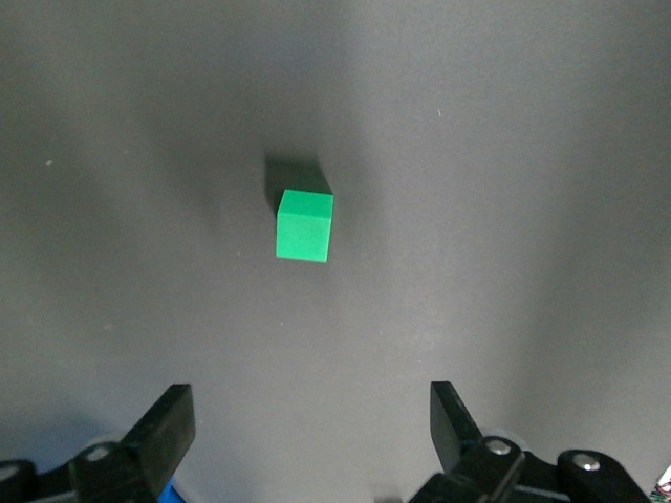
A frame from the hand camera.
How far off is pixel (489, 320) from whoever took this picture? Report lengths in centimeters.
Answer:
Approx. 35.5 centimeters.
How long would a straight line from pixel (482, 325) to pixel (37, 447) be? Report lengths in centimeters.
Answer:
Approx. 54.4 centimeters.
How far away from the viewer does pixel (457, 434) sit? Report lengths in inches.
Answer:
Approx. 4.5 inches.
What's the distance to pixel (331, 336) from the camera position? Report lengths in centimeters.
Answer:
Approx. 37.2 centimeters.
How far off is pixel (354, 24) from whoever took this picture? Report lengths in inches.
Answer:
Approx. 8.9 inches.
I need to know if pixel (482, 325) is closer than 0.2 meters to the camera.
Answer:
No.
